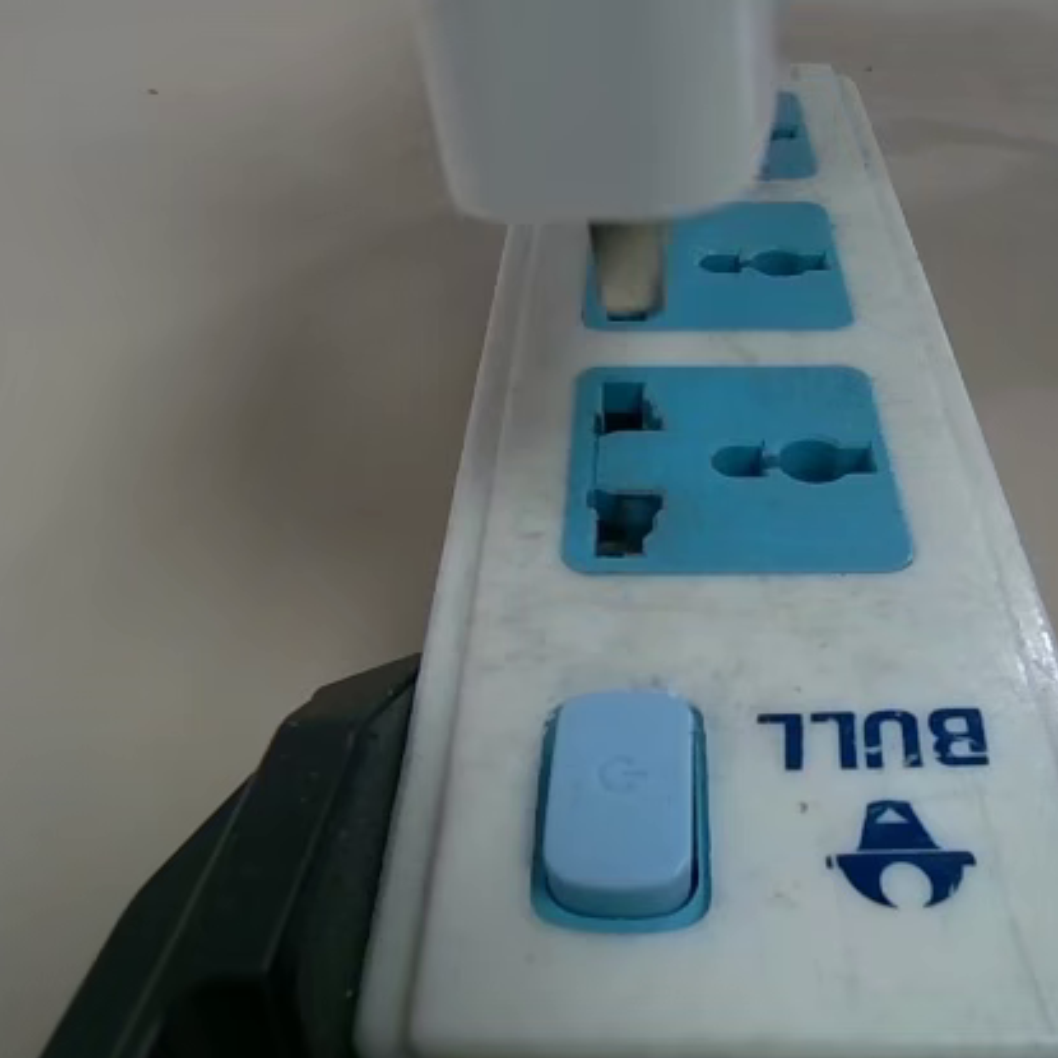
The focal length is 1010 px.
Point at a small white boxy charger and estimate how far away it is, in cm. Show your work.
Pixel: (597, 98)
Edge pixels: (442, 158), (760, 158)
Apparent size = 760 - 442 = 318 px
True size: about 2.0 cm
Distance = focal length * true size / apparent size = 1010 * 2.0 / 318 = 6.4 cm
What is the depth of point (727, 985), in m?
0.07
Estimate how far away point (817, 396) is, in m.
0.11
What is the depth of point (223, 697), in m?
0.12
